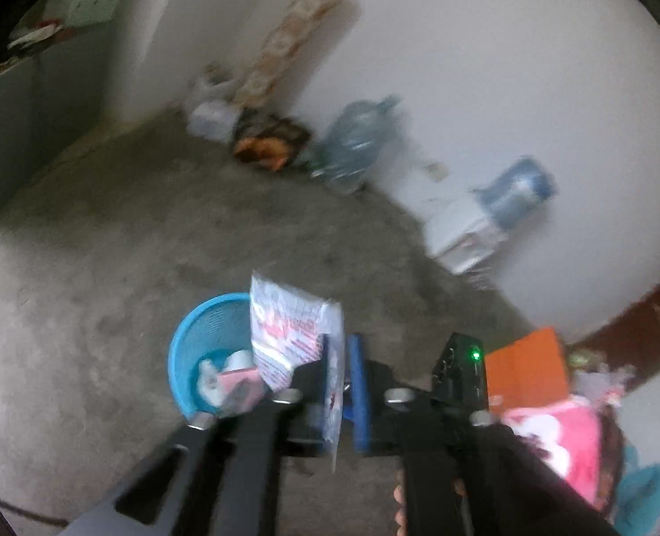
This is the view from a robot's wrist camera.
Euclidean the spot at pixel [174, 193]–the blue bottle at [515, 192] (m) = 1.389
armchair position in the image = Not visible.
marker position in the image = Can't see any marker.
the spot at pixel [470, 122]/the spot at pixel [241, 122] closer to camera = spot at pixel [241, 122]
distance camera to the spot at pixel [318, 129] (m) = 1.242
